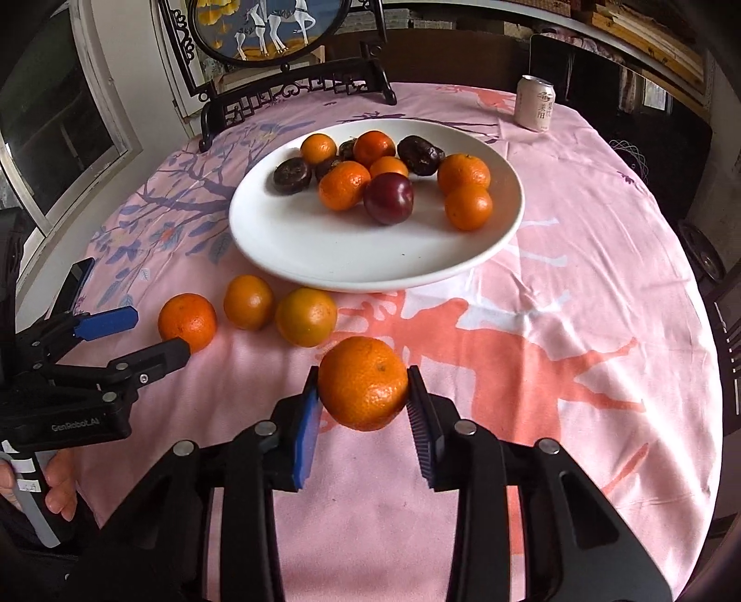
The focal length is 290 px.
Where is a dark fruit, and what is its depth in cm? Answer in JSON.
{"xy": [389, 193], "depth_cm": 19.4}
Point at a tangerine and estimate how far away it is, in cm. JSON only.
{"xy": [364, 383], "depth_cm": 9.9}
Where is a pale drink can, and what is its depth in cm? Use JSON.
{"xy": [536, 95], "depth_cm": 28.7}
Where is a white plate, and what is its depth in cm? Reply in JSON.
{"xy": [299, 241], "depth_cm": 22.1}
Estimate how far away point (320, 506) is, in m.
0.120
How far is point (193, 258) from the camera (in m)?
0.239
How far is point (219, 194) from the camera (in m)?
0.305
